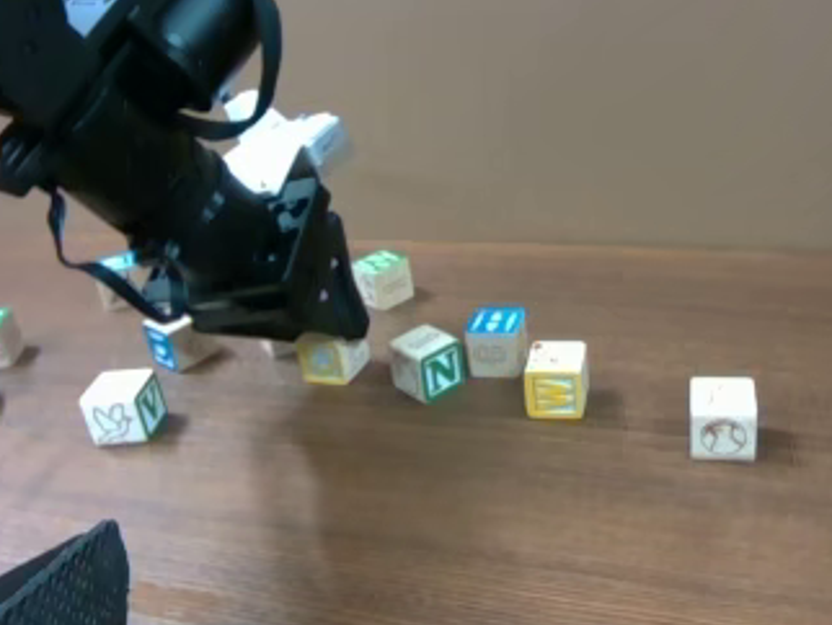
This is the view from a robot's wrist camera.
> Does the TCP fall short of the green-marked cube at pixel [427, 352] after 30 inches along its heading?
no
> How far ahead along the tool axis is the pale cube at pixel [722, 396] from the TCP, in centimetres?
26.6 centimetres
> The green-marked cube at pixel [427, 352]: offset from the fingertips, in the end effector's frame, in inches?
2.4 inches left, then 6.4 inches down, then 13.0 inches forward
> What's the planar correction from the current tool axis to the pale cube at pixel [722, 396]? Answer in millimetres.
88 millimetres right, then 149 millimetres down
